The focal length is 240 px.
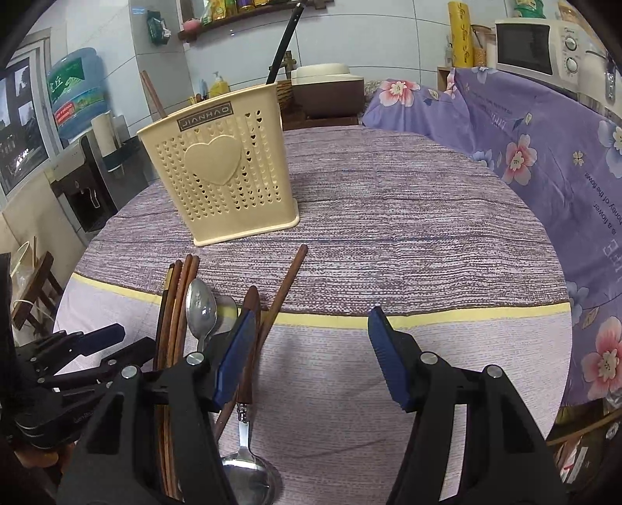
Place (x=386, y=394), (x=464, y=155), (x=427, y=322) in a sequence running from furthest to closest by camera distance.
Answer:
(x=464, y=155) → (x=427, y=322) → (x=386, y=394)

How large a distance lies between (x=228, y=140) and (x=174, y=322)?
0.564 feet

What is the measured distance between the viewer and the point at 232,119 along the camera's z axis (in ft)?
0.58

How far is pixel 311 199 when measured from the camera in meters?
0.31

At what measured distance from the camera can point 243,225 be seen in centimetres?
26.2

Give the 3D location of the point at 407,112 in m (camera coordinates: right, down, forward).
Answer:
(0.300, -0.431, 0.612)

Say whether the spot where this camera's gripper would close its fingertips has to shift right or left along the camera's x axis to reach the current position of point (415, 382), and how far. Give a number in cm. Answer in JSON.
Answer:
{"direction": "right", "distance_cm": 3.5}

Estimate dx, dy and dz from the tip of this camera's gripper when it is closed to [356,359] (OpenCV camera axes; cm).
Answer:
(2.9, 3.8, 2.1)

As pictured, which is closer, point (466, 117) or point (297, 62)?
point (466, 117)

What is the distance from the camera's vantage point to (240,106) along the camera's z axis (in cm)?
17.1

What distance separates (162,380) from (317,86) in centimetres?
76.0

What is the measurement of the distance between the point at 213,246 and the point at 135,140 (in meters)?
0.88

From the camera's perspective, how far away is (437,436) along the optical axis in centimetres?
4.1

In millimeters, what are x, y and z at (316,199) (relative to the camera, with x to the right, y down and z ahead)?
(6, -66, 304)

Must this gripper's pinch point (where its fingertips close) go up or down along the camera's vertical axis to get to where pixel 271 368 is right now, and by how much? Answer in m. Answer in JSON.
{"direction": "down", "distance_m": 0.047}

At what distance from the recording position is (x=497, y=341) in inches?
5.12

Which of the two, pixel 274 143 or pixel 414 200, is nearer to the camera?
pixel 274 143

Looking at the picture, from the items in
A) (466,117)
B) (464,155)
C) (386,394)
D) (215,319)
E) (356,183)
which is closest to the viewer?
(386,394)

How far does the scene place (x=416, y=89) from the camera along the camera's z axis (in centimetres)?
58.4

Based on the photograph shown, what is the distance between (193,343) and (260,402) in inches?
3.14

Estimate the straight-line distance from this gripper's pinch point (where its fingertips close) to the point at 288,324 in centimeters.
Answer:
5.8

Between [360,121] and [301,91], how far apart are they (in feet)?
0.70

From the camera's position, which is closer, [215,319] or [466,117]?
[215,319]

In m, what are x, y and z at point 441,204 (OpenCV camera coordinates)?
(0.160, -0.057, 0.261)

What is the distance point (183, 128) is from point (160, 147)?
32 millimetres

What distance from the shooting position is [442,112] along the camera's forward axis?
60.9 centimetres

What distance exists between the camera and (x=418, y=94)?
0.59 m
